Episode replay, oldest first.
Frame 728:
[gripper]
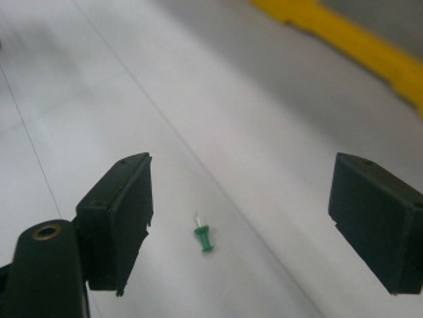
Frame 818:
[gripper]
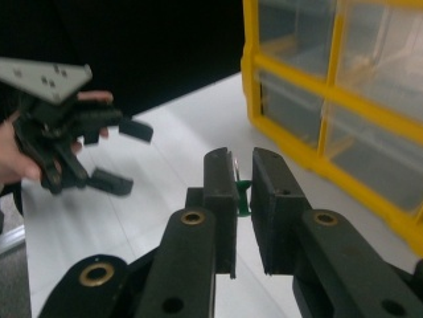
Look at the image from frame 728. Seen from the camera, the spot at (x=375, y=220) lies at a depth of 0.078 metres.
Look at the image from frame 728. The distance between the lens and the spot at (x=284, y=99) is 0.215 metres.
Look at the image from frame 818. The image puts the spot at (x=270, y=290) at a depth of 0.265 metres.
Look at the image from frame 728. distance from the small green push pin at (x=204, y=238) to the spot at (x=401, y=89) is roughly 0.164 metres
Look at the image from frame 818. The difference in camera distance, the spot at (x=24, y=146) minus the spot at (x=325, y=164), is -0.061 metres.
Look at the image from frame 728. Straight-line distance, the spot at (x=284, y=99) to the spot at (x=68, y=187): 0.165 metres.
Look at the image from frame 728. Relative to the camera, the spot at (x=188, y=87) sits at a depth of 0.231 metres.
